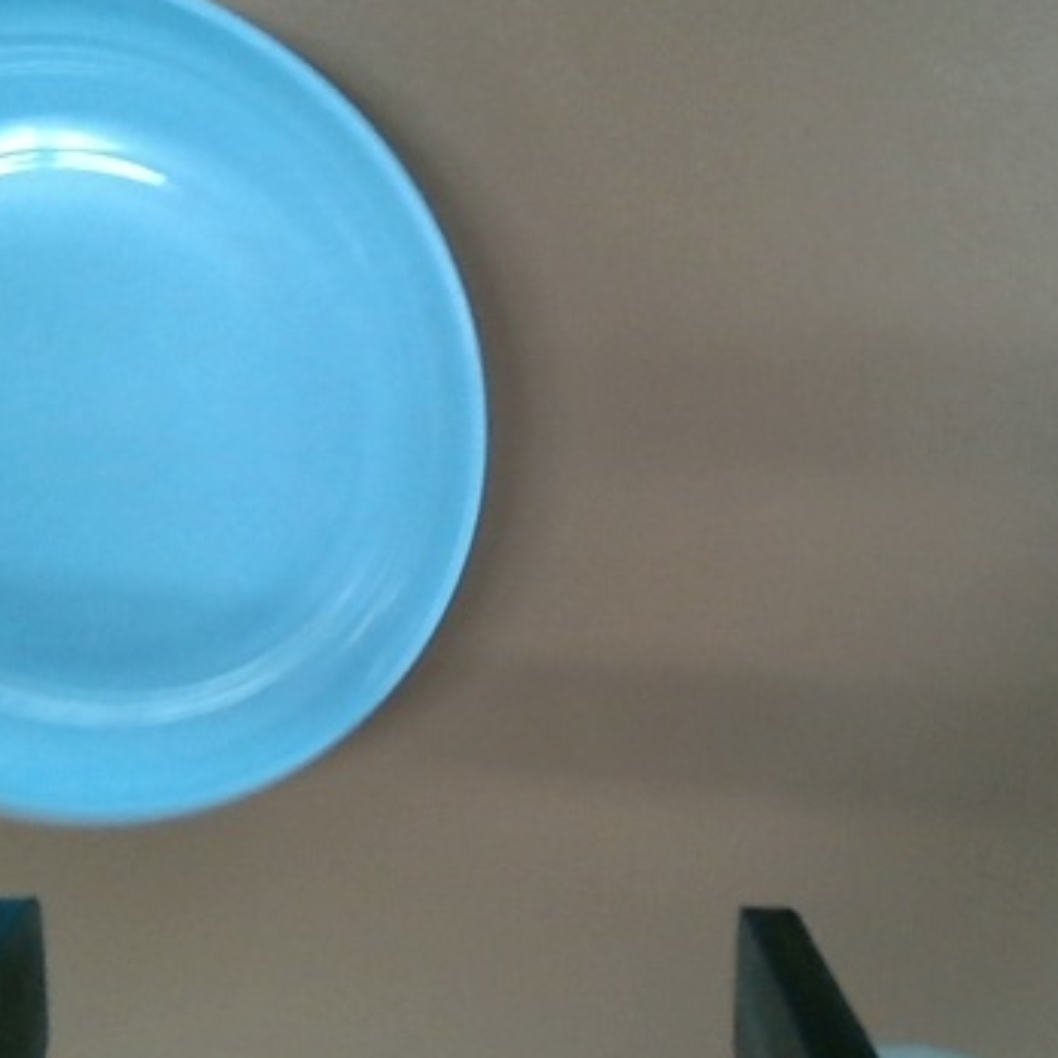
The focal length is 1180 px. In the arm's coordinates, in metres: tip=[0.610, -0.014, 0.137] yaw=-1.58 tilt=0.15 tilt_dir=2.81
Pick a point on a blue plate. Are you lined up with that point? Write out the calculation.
Blue plate: pixel (41, 378)
Spot straight below the gripper: (456, 601)
Offset right in the picture ~ -0.098 m
Offset up in the picture ~ 0.058 m
Picture right, in the arm's axes = (cos(yaw), sin(yaw)) = (cos(-1.58), sin(-1.58)) = (-0.009, -1.000)
Picture up, in the arm's axes = (-sin(yaw), cos(yaw)) = (1.000, -0.009)
Move = offset right * picture right + offset up * picture up = -0.098 * (-0.009, -1.000) + 0.058 * (1.000, -0.009) = (0.059, 0.097) m
Goal = tip + move = (0.610, -0.014) + (0.059, 0.097) = (0.669, 0.083) m
Distance to move = sqrt(0.059**2 + 0.097**2) = 0.114 m
Lined up (within 0.02 m)? 0.114 >= 0.02, so no
